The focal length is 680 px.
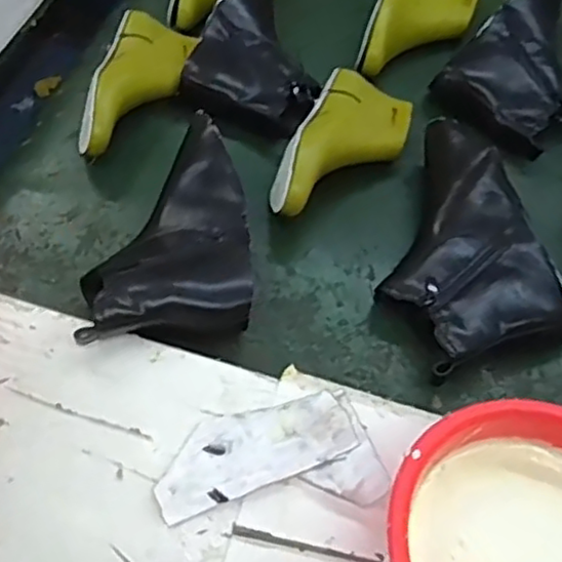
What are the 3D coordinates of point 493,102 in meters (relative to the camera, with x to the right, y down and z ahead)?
(0.240, -0.206, 0.795)

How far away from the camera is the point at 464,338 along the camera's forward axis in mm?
600

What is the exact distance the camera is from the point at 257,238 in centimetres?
69.2

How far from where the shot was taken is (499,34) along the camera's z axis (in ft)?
2.70

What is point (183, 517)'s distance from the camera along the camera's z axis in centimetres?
50.8

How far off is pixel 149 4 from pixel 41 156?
37.8 centimetres

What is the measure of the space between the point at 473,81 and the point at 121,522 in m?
0.61

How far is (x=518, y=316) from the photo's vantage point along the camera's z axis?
63.0cm

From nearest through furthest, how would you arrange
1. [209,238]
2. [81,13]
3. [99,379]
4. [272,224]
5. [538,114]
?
[99,379]
[209,238]
[272,224]
[538,114]
[81,13]

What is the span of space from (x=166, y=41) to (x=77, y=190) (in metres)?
0.22

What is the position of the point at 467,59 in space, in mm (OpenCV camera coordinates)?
(217, -261, 813)

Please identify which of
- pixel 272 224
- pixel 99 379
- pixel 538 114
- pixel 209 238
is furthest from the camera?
pixel 538 114

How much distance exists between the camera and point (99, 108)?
706 millimetres

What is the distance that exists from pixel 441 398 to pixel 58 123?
0.52 meters

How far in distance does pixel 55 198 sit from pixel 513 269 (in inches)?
18.26

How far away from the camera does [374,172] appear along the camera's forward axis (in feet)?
2.54

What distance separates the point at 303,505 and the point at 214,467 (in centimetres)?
7.0

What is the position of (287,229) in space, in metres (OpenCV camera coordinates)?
(0.006, -0.054, 0.708)

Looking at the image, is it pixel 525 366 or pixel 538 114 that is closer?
pixel 525 366

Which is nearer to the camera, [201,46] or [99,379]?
[99,379]

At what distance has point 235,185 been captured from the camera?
662 millimetres

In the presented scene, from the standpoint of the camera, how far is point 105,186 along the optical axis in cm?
74.5

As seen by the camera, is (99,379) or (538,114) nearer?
(99,379)
